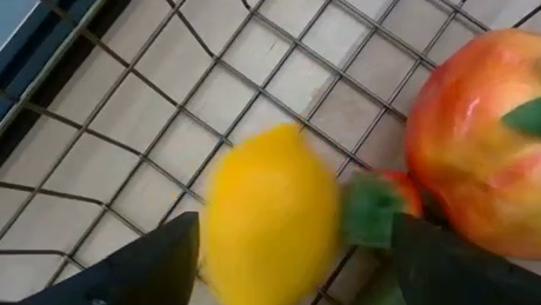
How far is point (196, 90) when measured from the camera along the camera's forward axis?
178 millimetres

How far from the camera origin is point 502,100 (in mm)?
112

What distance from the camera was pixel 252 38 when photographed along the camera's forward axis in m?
0.179

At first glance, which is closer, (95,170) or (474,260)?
(474,260)

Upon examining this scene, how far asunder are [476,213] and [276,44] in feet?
0.361

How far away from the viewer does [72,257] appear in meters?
0.171

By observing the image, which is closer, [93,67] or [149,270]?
[149,270]

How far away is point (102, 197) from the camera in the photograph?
17.4cm

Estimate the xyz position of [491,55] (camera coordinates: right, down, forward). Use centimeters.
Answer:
(6.9, -3.0, 12.0)

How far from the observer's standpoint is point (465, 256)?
0.076m

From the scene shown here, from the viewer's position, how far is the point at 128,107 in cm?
17.7

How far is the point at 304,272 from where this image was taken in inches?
4.95

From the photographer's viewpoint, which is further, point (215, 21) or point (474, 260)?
point (215, 21)

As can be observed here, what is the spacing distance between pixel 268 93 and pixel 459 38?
0.092 m

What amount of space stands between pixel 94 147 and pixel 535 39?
17.6 cm

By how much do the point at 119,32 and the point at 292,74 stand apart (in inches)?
3.37

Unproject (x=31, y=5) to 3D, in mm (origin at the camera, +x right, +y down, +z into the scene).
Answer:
(-116, -71, 182)
